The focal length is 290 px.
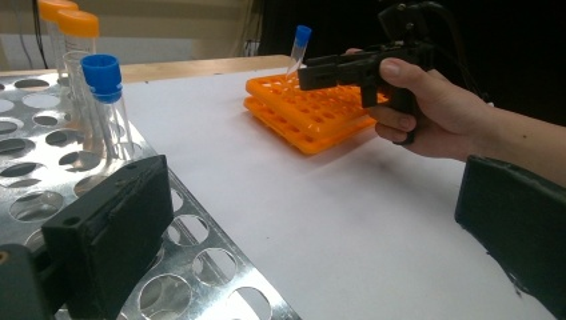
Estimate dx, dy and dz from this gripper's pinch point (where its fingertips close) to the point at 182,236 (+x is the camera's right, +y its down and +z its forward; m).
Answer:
(-0.057, 0.034, 0.025)

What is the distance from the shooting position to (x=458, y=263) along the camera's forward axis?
0.271 m

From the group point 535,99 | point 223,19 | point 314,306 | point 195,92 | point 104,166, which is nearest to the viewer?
point 104,166

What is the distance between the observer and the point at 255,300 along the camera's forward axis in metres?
0.144

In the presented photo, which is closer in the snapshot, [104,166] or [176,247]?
[176,247]

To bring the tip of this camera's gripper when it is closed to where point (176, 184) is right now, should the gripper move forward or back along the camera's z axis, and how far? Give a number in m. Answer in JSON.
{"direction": "forward", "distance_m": 0.050}

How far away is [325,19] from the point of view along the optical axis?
131.3 cm

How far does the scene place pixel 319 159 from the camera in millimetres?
353

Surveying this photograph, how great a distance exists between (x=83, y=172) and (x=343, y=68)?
0.235m

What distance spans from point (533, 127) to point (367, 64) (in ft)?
0.550

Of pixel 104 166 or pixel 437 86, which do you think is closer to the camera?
pixel 104 166

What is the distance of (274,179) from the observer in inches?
11.89

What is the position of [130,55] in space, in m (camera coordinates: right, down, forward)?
(-1.018, -0.700, 1.922)

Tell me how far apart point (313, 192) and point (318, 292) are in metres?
0.109

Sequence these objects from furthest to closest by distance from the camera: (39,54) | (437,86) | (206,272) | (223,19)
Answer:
(223,19)
(39,54)
(437,86)
(206,272)

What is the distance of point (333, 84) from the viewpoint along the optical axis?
301mm

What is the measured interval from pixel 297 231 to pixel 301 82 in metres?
0.154

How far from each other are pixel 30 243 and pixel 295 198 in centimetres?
20.8

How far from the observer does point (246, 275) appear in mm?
130

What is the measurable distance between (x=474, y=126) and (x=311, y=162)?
172 millimetres

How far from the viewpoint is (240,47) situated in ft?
6.107

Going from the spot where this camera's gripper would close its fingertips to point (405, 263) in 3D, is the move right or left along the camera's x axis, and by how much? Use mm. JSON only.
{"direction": "right", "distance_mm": 99}

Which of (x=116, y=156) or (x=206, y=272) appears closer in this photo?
(x=206, y=272)

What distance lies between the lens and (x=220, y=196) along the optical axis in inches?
10.34

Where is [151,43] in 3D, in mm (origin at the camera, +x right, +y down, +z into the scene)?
(-895, -798, 1966)

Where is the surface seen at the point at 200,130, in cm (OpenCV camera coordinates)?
(-9.5, -3.5, 33.7)

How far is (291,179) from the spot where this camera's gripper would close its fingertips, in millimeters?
199
